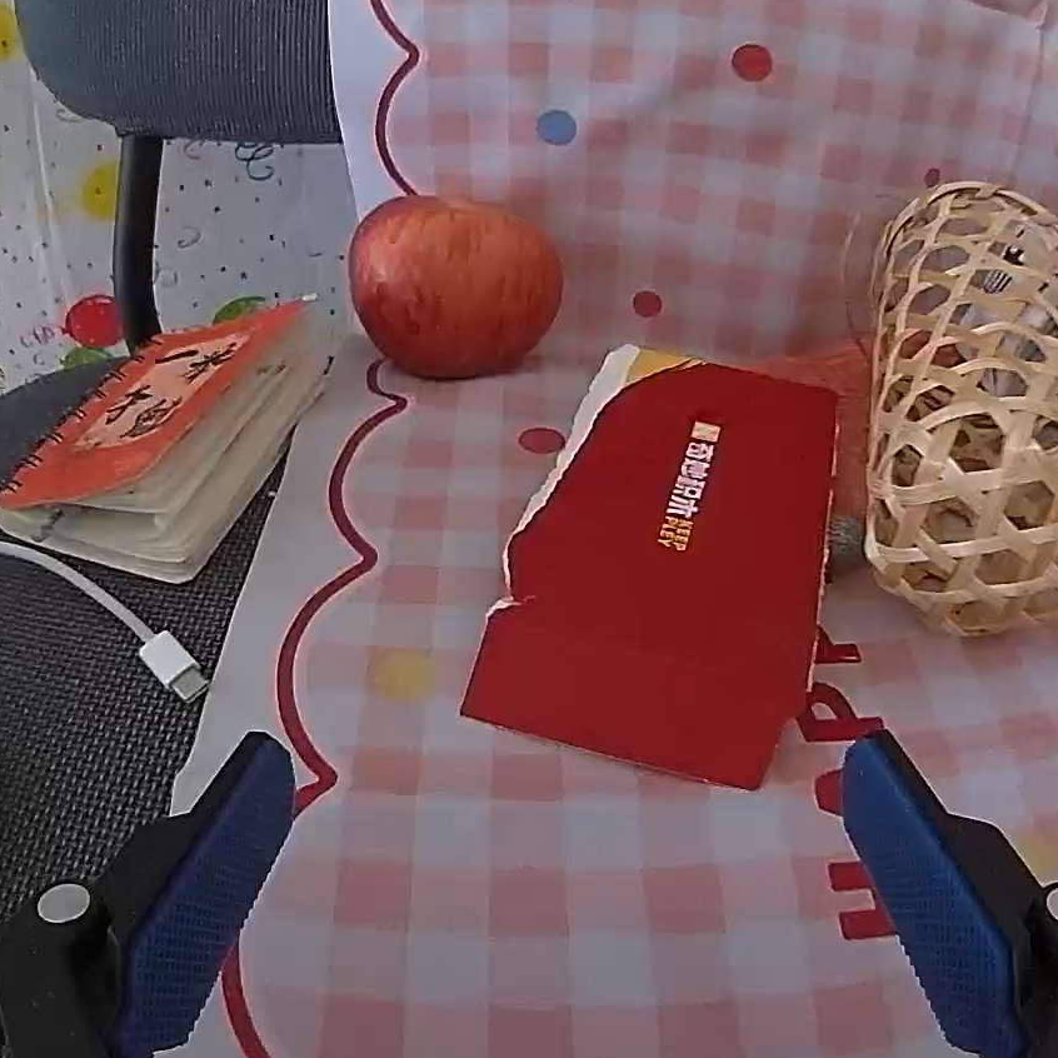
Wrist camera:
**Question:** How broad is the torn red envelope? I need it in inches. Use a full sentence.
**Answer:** For the torn red envelope, the width is 3.1 in.

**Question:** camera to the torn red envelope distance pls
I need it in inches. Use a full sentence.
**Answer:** The camera depth at the torn red envelope is 7.5 in.

